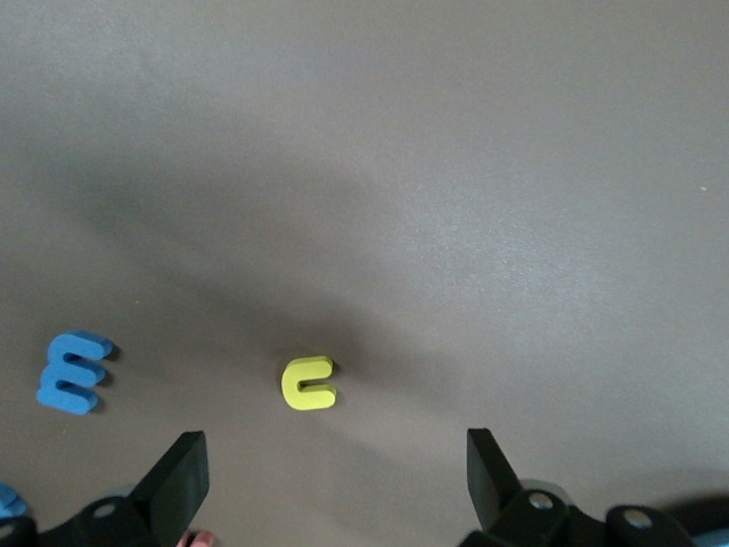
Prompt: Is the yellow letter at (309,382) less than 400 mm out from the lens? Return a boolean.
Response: True

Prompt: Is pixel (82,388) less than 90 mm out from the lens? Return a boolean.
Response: False

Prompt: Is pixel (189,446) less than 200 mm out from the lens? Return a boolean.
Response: True

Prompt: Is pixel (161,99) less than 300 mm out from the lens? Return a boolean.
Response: True

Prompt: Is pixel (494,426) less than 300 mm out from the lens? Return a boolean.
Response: True

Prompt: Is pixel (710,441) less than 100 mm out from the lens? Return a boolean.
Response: False

